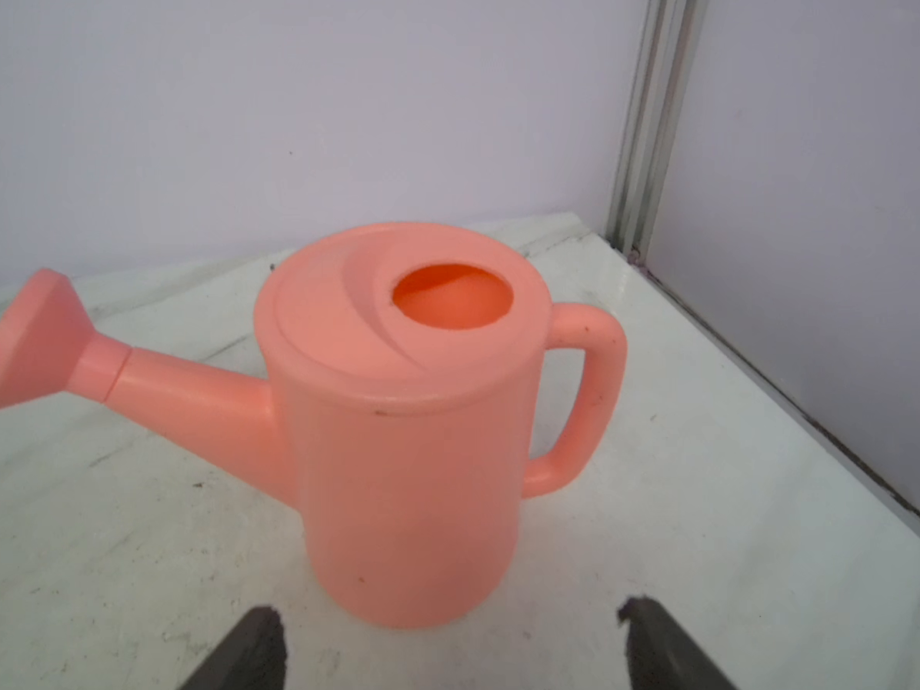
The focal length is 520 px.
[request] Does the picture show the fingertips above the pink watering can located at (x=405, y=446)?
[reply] no
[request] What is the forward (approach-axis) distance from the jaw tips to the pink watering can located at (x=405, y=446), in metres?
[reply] roughly 0.050 metres
